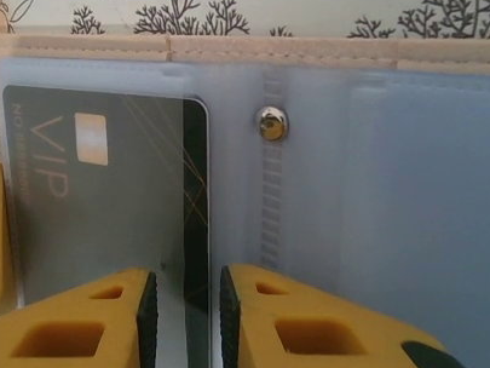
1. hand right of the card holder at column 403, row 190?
Nope
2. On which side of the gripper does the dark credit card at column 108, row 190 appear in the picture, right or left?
left
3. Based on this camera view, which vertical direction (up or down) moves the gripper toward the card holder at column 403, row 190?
up
